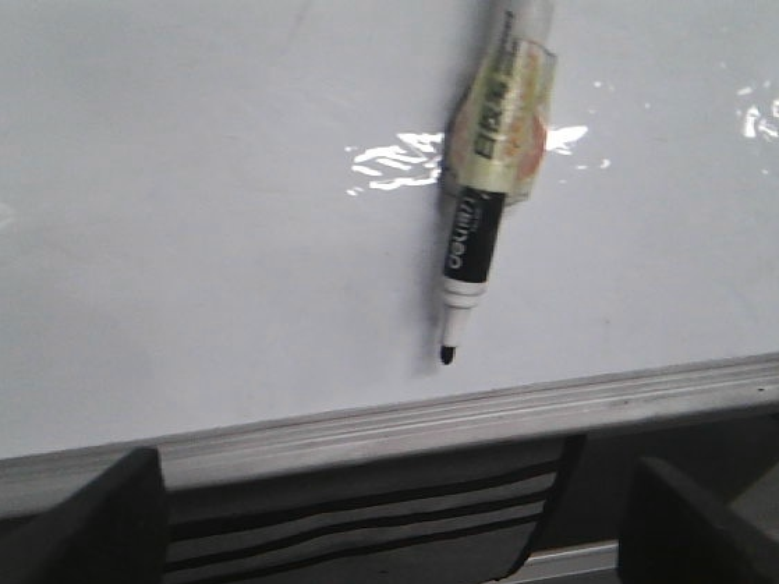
- Tell me whether the marker @ 498,140 sits left of the fingers. Yes or no?
- No
- Tell me whether the whiteboard @ 181,254 sits left of the fingers. Yes or no?
- Yes
- Would a 4.8 cm advance of the TCP along its approach vector fall short of the marker @ 498,140? Yes or no?
- Yes
